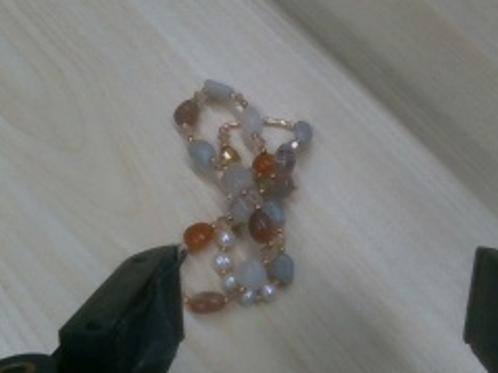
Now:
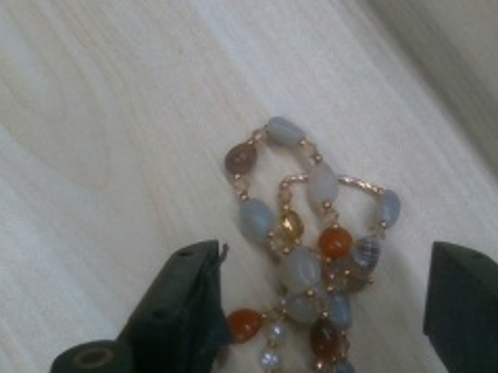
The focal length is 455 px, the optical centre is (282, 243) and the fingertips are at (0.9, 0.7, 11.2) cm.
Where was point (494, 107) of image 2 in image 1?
[377, 59]
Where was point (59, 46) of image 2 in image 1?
[42, 54]
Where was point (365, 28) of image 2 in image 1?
[273, 17]
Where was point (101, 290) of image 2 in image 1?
[82, 227]
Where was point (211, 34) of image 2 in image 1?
[158, 33]
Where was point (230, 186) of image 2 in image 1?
[180, 136]
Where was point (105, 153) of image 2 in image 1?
[81, 125]
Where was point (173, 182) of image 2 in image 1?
[135, 139]
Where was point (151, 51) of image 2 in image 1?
[113, 49]
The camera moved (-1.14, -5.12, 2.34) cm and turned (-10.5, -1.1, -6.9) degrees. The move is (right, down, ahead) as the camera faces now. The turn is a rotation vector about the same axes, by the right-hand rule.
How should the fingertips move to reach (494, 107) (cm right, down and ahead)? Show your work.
Same point in image 1: (377, 59)
Lens distortion: small
Corrected for the turn = (377, 59) rotated by (10.5, 1.1, 6.9) degrees = (425, -33)
Disparity in y = -33 − 107 = -140 px
Pixels from centre = -33 − 243 = -276 px
Depth = (focal length × move down − pixels from centre × move ahead) / disparity = (455 × (-5.12) − (-276) × 2.34) / (-140) = (-2329.6 − (-645.84)) / (-140) = -1683.76 / (-140) = 12.0 cm
Right of the camera = (x − centre x) × depth / focal length = (494 − 282) × 12.0 / 455 = 5.6 cm
Down from the camera = (y − centre y) × depth / focal length = (107 − 243) × 12.0 / 455 = -3.6 cm
From the fingertips = (right, down, depth) − fingertips = (5.6, -3.6, 12.0) − (0.9, 0.7, 11.2) = (4.7, -4.3, 0.8) cm
Is that point where the fingertips would close? no
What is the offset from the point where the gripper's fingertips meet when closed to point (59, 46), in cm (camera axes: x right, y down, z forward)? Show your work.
Same point in image 1: (42, 54)
Lens distortion: small
Corrected for the turn = (42, 54) rotated by (10.5, 1.1, 6.9) degrees = (60, -82)
Disparity in y = -82 − 46 = -128 px
Pixels from centre = -82 − 243 = -325 px
Depth = (focal length × move down − pixels from centre × move ahead) / disparity = (455 × (-5.12) − (-325) × 2.34) / (-128) = (-2329.6 − (-760.5)) / (-128) = -1569.1 / (-128) = 12.3 cm
Right of the camera = (x − centre x) × depth / focal length = (59 − 282) × 12.3 / 455 = -6.0 cm
Down from the camera = (y − centre y) × depth / focal length = (46 − 243) × 12.3 / 455 = -5.3 cm
From the fingertips = (right, down, depth) − fingertips = (-6.0, -5.3, 12.3) − (0.9, 0.7, 11.2) = (-6.9, -6.0, 1.1) cm
Is that point where the fingertips would close? no
